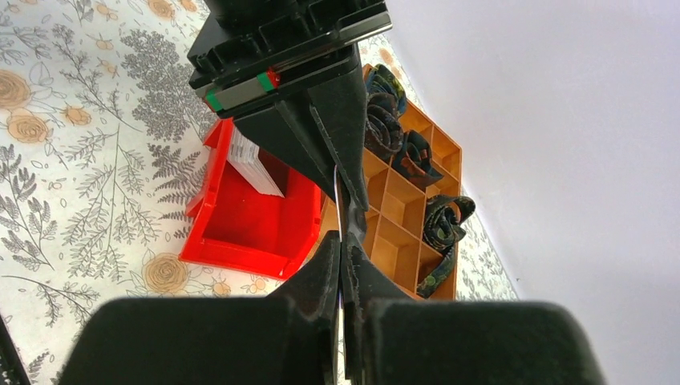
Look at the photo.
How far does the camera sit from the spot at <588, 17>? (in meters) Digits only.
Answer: 0.536
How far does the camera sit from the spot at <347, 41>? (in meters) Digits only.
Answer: 0.124
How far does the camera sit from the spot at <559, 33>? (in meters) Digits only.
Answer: 0.566
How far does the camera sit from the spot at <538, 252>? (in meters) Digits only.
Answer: 0.702
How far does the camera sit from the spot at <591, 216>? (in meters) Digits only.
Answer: 0.618
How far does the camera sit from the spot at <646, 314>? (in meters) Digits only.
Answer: 0.608
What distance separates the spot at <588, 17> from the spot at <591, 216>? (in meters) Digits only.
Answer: 0.333
